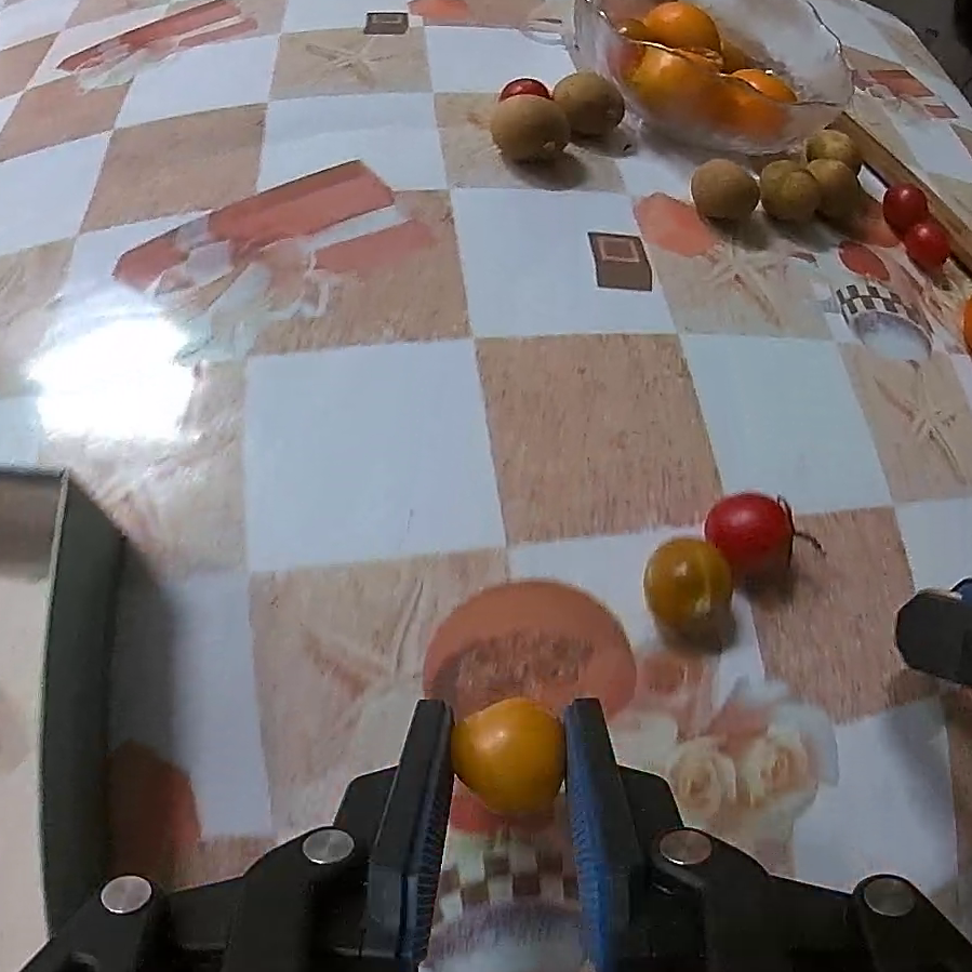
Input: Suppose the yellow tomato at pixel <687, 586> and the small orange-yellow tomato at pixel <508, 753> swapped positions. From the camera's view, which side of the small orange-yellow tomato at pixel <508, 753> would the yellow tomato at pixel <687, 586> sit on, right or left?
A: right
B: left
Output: B
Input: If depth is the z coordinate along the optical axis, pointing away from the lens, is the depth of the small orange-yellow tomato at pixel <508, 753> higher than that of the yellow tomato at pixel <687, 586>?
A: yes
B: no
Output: B
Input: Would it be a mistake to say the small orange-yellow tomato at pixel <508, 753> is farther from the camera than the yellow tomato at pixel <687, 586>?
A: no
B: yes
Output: B
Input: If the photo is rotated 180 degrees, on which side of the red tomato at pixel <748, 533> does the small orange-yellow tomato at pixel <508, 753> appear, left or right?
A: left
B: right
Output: B
